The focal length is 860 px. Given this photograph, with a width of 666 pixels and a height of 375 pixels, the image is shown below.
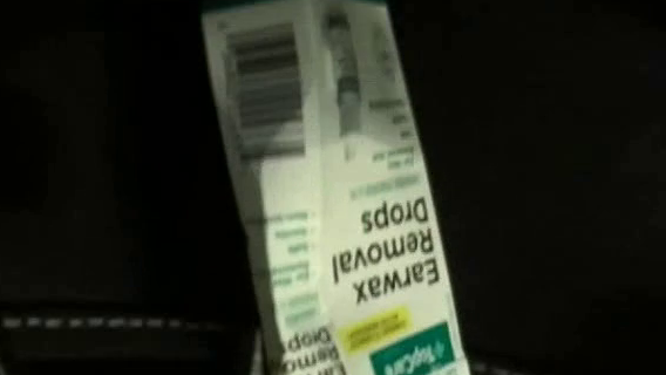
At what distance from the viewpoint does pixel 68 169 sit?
0.175 m

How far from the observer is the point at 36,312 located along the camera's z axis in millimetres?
168

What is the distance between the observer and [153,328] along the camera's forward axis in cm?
18.0

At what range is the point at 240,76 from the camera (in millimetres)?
167

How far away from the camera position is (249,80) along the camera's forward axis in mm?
166

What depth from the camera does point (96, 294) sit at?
17.6cm

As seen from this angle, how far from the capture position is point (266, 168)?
0.165 meters

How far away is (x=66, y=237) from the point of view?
174 mm
